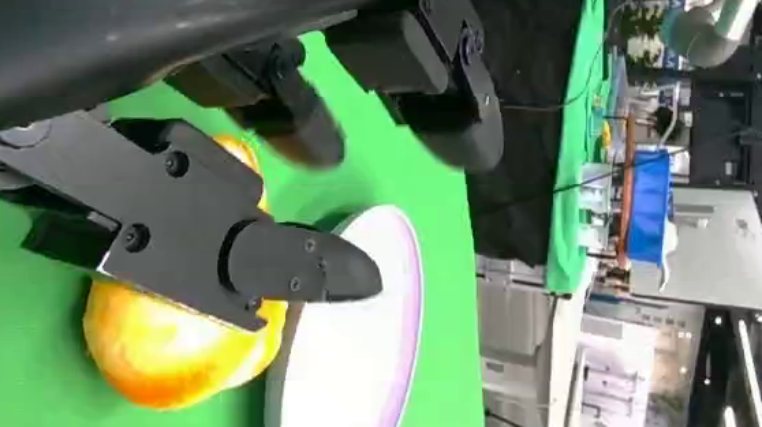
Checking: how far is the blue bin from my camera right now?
Approximately 115.3 cm.

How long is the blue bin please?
Approximately 24.5 cm.

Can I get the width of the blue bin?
Approximately 7.1 cm.

